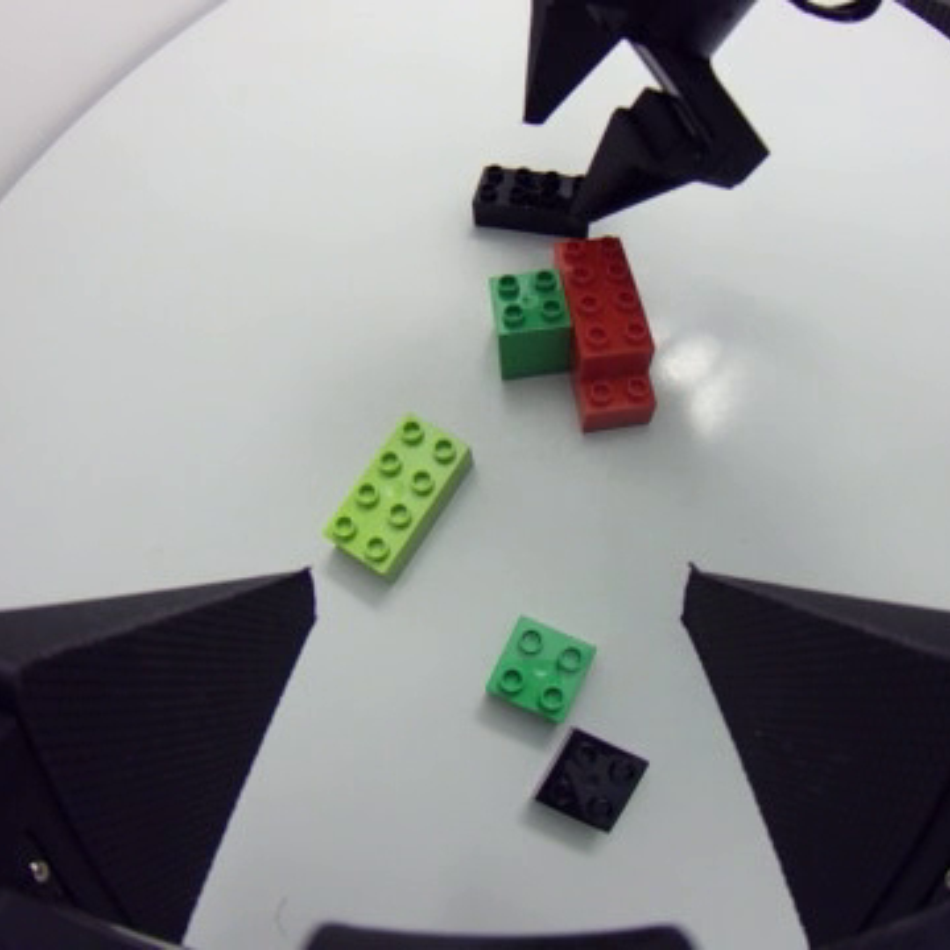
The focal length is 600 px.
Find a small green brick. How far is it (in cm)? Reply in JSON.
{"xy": [542, 663], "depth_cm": 20.7}
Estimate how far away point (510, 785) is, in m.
0.204
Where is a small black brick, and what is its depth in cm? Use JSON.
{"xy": [589, 777], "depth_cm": 18.8}
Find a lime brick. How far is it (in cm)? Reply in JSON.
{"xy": [397, 494], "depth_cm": 23.6}
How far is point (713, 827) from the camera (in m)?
0.189
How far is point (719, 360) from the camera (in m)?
0.276
